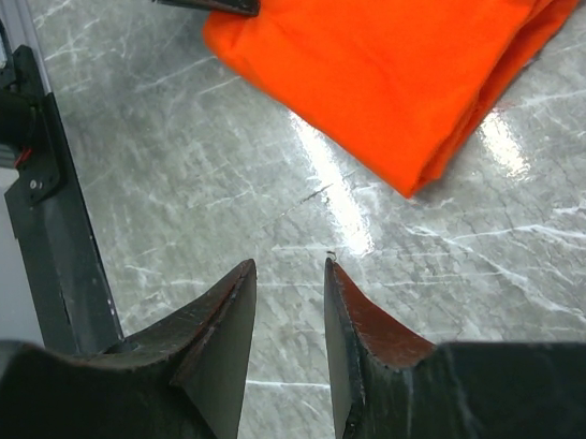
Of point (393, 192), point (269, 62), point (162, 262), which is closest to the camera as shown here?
point (393, 192)

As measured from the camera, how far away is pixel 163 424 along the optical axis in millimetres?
61

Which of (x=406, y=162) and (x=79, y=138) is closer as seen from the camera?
(x=406, y=162)

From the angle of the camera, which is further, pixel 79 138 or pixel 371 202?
pixel 79 138

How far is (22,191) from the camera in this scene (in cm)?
51.3

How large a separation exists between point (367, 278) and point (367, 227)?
0.122 feet

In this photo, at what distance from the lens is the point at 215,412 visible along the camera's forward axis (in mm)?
90

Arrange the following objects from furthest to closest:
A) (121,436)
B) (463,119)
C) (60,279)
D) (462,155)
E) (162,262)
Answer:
(60,279) > (162,262) > (462,155) > (463,119) > (121,436)

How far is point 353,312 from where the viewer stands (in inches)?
3.76

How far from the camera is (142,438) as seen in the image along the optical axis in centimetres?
5.8

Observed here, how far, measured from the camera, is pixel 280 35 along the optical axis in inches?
12.79

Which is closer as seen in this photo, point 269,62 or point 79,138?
point 269,62

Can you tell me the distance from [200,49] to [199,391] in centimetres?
37.5

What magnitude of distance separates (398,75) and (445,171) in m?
0.070

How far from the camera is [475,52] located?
0.250m

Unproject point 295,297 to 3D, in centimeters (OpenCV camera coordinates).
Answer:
(0.2, 6.1, 33.0)

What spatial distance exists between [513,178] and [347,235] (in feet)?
0.385

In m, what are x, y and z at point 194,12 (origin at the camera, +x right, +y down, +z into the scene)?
(-0.093, -0.196, 0.399)

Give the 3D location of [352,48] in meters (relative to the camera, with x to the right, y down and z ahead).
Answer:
(0.042, -0.119, 0.292)

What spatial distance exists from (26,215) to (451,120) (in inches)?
19.40

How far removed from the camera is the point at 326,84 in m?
0.299

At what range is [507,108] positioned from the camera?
0.863 ft

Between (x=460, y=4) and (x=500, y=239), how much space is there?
14.9 centimetres
